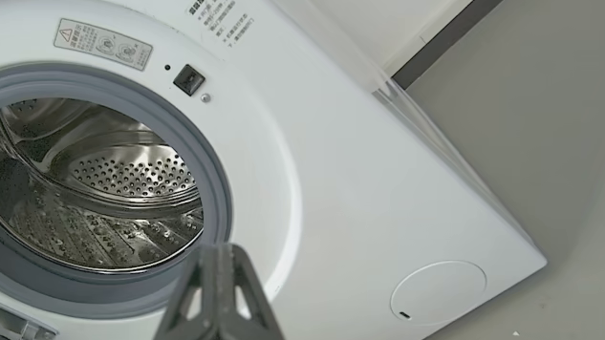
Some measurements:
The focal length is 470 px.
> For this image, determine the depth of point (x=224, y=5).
Around 392 millimeters
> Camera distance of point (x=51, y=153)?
Around 839 millimeters
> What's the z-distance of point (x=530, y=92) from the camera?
Around 848 millimeters
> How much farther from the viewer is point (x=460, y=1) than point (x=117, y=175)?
Around 160 millimeters
